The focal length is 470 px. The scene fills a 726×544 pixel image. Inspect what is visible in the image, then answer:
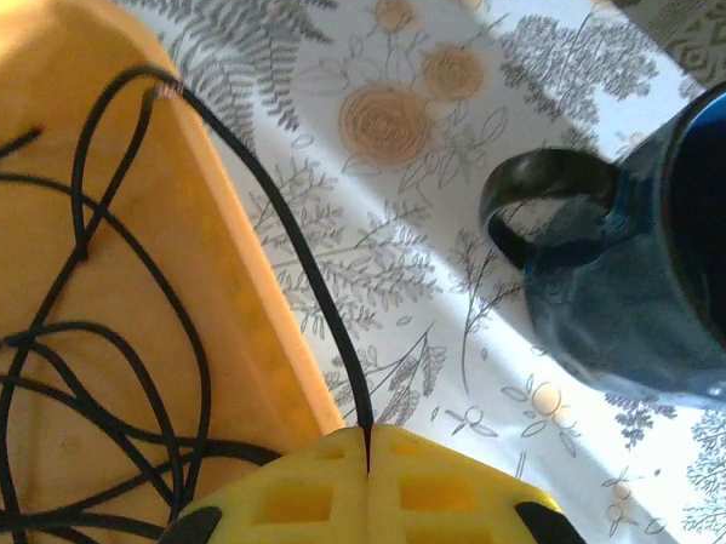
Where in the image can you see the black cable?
(337, 326)

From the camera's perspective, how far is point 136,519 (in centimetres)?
15.4

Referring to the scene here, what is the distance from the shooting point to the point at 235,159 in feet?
0.62

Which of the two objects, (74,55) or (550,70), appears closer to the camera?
(74,55)

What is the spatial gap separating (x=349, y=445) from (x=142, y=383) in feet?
0.35

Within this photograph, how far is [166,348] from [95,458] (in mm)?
42

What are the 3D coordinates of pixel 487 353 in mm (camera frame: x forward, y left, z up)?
(183, -48, -31)

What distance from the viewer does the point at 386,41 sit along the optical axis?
0.690ft

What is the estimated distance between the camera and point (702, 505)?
0.18 m

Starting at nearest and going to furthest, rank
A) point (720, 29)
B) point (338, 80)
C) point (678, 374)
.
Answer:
1. point (678, 374)
2. point (338, 80)
3. point (720, 29)

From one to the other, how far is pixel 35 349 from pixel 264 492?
0.13 m

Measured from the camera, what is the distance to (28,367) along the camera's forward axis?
160 mm

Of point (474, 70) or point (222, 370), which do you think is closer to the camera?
point (222, 370)

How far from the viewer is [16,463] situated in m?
0.15

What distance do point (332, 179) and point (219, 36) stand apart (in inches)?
3.18

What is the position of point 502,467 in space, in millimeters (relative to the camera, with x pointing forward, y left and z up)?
(174, -52, -72)

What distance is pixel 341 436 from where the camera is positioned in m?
0.09

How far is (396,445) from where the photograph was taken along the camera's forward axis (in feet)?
0.27
